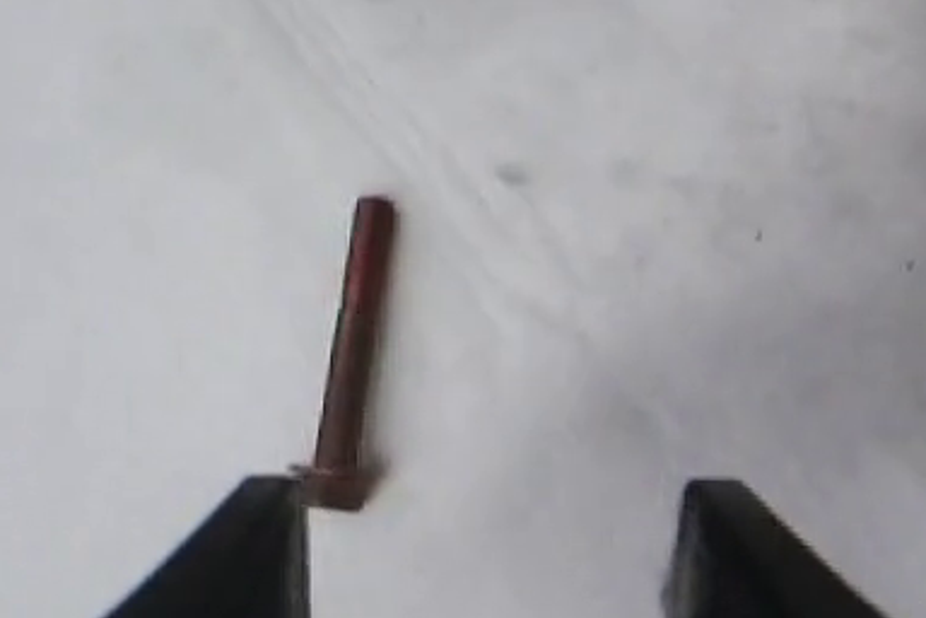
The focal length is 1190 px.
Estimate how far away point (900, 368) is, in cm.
24.9
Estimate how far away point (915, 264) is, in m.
0.254
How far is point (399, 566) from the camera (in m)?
0.269
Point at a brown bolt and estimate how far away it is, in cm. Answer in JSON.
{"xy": [338, 481], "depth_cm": 26.9}
